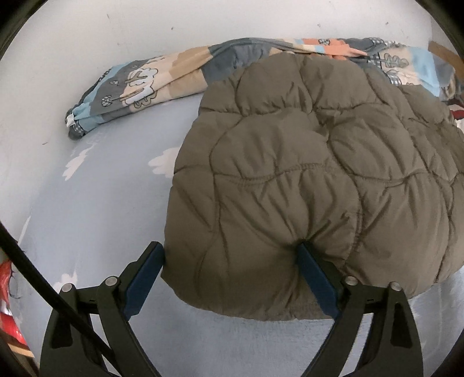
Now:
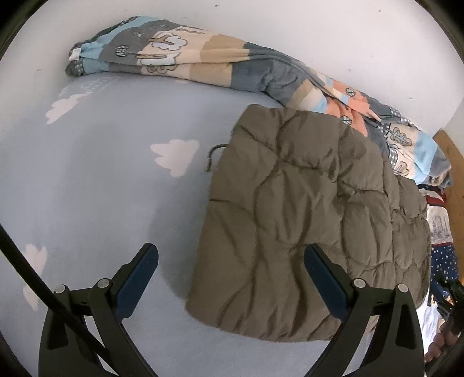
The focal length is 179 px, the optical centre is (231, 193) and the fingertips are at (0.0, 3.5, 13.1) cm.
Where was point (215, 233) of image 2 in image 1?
[173, 198]
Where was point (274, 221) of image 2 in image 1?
[233, 162]
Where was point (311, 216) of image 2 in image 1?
[282, 142]
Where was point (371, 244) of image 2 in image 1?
[385, 154]
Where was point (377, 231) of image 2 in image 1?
[385, 136]
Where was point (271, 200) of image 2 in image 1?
[227, 146]
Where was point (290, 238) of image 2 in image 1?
[258, 171]
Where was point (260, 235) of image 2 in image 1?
[218, 180]
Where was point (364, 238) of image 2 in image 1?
[368, 148]
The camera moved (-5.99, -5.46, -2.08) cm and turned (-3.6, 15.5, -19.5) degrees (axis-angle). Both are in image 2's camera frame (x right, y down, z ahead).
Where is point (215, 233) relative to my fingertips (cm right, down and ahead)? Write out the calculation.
In image 1: (173, 198)
Lens distortion: small
Without the rotation = (173, 198) rotated by (3.6, -15.5, 19.5) degrees = (117, 155)
Disparity in x = 117 - 215 = -98 px
Pixels from centre = 117 - 231 = -114 px
Depth = (focal length * move right - pixels from centre * move ahead) / disparity = (179 * (-5.99) - (-114) * (-2.08)) / (-98) = (-1072.21 - 237.12) / (-98) = -1309.33 / (-98) = 13.4 cm
Right of the camera = (x - centre x) * depth / focal length = (215 - 231) * 13.4 / 179 = -1.2 cm
Down from the camera = (y - centre y) * depth / focal length = (233 - 193) * 13.4 / 179 = 3.0 cm
From the fingertips = (right, down, depth) - fingertips = (-1.2, 3.0, 13.4) - (0.0, 3.5, 13.1) = (-1.2, -0.5, 0.3) cm
Between the fingers? yes
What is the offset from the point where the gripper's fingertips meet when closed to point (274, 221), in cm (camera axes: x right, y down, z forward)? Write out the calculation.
In image 1: (233, 162)
Lens distortion: small
Without the rotation = (233, 162) rotated by (3.6, -15.5, 19.5) degrees = (197, 144)
Disparity in x = 197 - 274 = -77 px
Pixels from centre = 197 - 231 = -34 px
Depth = (focal length * move right - pixels from centre * move ahead) / disparity = (179 * (-5.99) - (-34) * (-2.08)) / (-77) = (-1072.21 - 70.72) / (-77) = -1142.93 / (-77) = 14.8 cm
Right of the camera = (x - centre x) * depth / focal length = (274 - 231) * 14.8 / 179 = 3.6 cm
Down from the camera = (y - centre y) * depth / focal length = (221 - 193) * 14.8 / 179 = 2.3 cm
From the fingertips = (right, down, depth) - fingertips = (3.6, 2.3, 14.8) - (0.0, 3.5, 13.1) = (3.6, -1.2, 1.7) cm
Between the fingers? no
